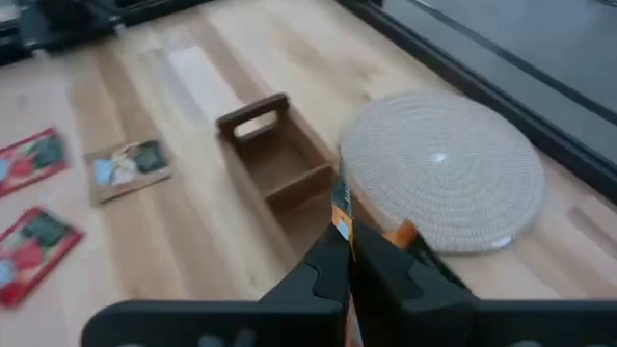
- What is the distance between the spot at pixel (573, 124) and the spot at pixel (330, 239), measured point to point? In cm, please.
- approx 198 centimeters
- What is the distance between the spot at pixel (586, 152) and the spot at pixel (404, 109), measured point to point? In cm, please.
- approx 18 centimeters
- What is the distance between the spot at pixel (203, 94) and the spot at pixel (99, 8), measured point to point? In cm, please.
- approx 23 centimeters
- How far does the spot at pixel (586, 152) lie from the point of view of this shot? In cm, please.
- Approximately 32 centimeters.
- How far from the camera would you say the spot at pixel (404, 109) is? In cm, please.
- The depth is 37 centimeters.
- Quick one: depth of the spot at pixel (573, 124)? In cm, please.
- I'd estimate 158 centimeters.
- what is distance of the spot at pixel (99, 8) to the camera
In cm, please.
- Around 49 centimeters.
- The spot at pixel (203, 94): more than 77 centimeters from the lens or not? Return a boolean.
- False
